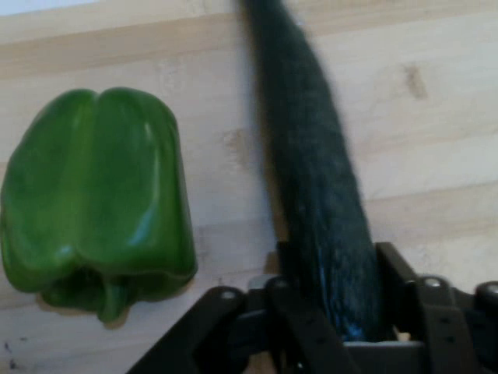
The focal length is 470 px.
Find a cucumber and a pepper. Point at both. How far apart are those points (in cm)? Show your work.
Cucumber: at (311, 156), depth ≈ 16.8 cm
Pepper: at (96, 195), depth ≈ 16.3 cm
Gap in the image plane ≈ 7.6 cm
Depth gap = 16.8 - 16.3 = 0.5 cm
Straight-line distance = √(gap in the image plane² + depth gap²) = √(7.6² + 0.5²) = 7.6 cm
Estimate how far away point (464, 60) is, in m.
0.249
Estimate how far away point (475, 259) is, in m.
0.215
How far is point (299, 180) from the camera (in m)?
0.167
